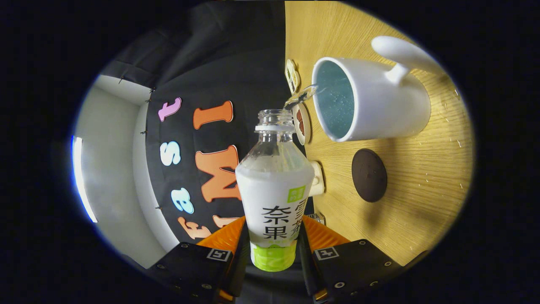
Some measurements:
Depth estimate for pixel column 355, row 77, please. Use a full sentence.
The camera sees pixel column 355, row 77 at a depth of 2.1in.

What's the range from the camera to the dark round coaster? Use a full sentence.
The z-distance from the camera to the dark round coaster is 7.1in.

